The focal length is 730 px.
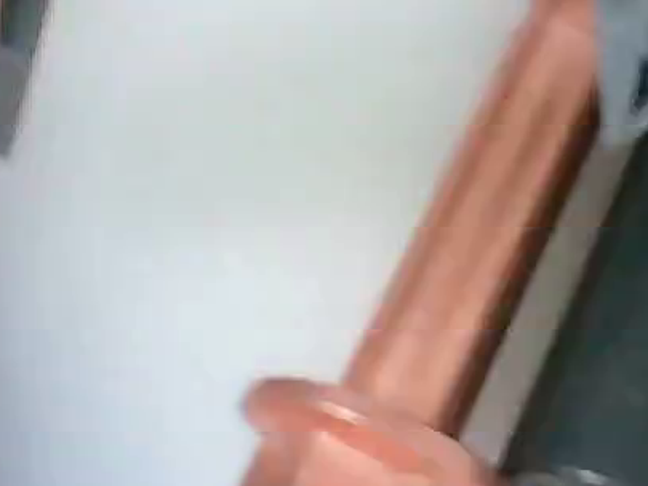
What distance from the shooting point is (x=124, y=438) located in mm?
148

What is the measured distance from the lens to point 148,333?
143 millimetres

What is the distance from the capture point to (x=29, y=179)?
0.442ft

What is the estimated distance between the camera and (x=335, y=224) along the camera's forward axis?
0.136 meters

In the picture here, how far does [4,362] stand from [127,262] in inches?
1.31

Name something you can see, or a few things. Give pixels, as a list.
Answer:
- bolt (469,280)

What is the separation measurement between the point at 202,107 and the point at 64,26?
0.027m

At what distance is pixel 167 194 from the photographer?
135 mm

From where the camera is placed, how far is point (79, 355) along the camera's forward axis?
144 mm

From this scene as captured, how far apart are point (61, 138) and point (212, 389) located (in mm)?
55

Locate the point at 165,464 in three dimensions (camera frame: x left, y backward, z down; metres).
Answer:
(0.032, -0.149, 0.045)

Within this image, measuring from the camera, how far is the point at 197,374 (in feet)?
0.474

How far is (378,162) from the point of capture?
132 millimetres

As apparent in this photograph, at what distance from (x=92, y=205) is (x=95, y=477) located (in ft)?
0.188

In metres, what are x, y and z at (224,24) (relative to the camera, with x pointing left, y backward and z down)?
(0.017, -0.127, -0.037)
